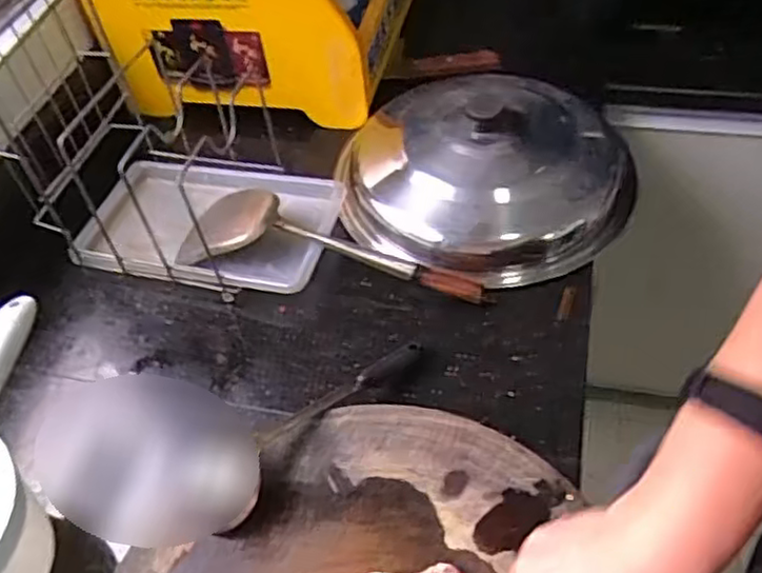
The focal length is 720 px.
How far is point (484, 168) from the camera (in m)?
0.731
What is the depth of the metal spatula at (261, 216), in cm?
71.5
